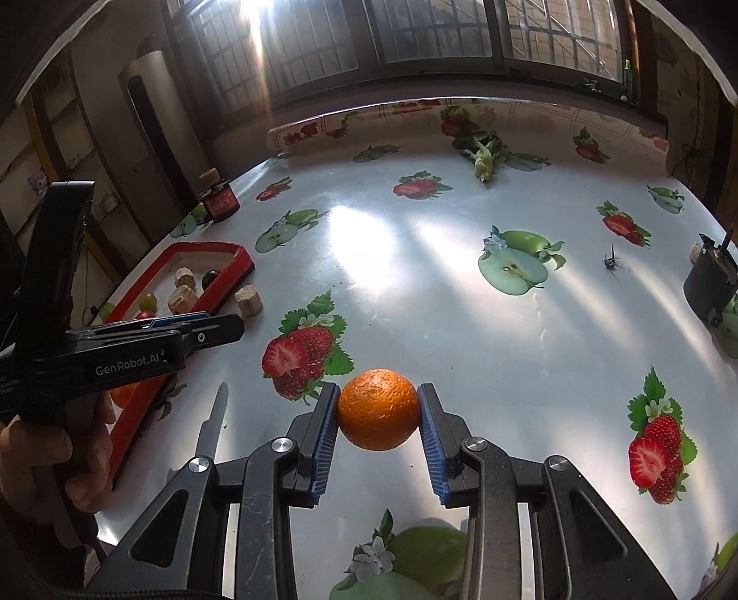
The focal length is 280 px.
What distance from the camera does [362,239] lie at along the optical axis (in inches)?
10.96

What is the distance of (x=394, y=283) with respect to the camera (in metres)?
0.229

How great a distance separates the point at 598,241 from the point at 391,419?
0.273 m

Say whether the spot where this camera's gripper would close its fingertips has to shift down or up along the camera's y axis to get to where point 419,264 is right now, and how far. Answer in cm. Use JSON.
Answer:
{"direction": "up", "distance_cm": 8.2}

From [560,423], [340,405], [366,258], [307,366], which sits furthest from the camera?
[366,258]

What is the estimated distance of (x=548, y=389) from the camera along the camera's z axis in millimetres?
147

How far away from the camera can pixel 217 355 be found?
21.8cm

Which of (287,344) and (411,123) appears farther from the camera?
(411,123)

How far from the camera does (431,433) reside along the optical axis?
0.292 feet

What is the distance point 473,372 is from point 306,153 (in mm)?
602

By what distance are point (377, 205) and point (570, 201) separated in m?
0.243

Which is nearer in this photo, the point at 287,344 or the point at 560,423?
the point at 560,423

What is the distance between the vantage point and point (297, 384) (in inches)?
7.35

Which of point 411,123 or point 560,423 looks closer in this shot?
point 560,423

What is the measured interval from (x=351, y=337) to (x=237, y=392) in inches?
3.84

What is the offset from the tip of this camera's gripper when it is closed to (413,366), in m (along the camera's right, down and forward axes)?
(0.022, -0.006, 0.049)

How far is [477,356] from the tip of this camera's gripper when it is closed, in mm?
78

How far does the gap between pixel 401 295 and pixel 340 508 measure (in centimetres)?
15.6

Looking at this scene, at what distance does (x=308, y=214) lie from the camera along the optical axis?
34.4cm

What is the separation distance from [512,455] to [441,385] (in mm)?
61

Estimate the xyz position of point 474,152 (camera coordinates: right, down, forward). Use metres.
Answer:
(0.152, -0.256, 0.366)

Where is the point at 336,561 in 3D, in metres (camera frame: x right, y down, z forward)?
(-0.021, 0.129, 0.109)

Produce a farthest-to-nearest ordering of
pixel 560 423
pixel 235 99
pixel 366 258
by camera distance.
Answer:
pixel 235 99 > pixel 366 258 > pixel 560 423

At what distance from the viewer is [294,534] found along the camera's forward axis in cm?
12.1

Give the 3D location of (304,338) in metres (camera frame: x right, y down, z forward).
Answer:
(-0.055, 0.016, 0.212)

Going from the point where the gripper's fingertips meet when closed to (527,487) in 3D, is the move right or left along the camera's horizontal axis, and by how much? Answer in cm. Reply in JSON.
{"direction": "right", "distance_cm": 4.3}

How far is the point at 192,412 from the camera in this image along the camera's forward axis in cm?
18.5
